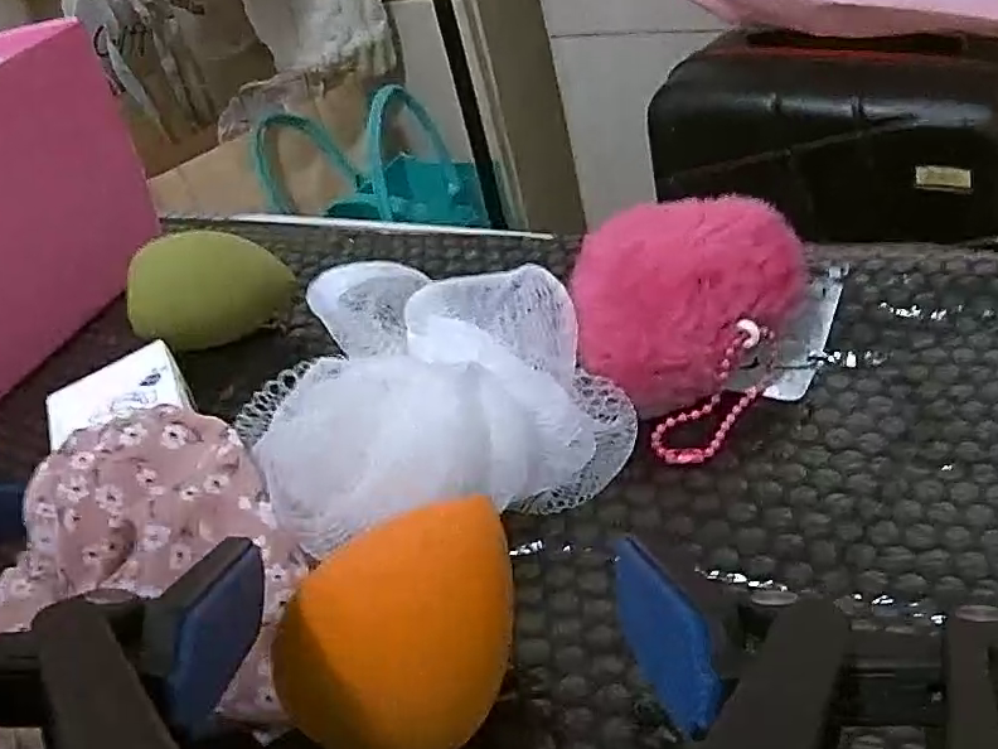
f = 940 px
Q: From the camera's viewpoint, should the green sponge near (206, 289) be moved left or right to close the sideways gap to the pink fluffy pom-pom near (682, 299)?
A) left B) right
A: B)
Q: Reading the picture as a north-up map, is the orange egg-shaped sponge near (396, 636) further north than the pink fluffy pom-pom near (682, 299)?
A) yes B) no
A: B)
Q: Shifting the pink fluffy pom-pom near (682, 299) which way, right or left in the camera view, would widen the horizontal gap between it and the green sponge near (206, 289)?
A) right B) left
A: A)
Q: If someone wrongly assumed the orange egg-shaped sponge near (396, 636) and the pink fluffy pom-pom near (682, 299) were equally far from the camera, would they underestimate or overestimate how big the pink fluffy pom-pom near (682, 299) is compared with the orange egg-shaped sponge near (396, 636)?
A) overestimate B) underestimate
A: B)
